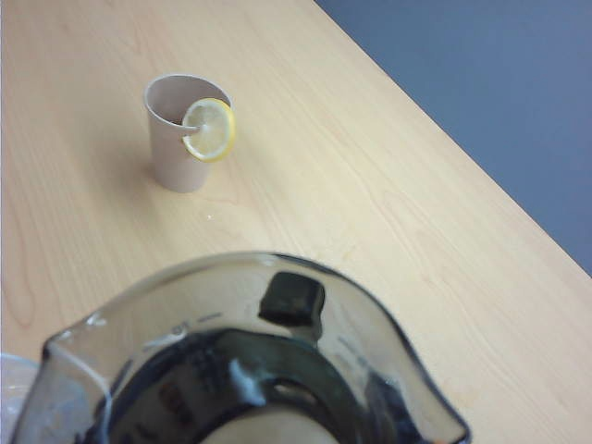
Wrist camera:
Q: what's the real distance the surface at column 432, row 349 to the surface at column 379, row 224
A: 14.8 centimeters.
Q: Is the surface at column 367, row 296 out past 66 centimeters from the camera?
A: No.
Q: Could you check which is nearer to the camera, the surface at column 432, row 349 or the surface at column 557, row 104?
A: The surface at column 432, row 349.
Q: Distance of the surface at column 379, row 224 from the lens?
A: 48.3 centimeters.
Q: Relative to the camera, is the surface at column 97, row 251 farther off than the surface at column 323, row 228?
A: No.
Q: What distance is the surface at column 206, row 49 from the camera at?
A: 60.0 centimeters.
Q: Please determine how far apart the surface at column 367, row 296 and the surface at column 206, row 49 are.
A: 41.9 centimeters.
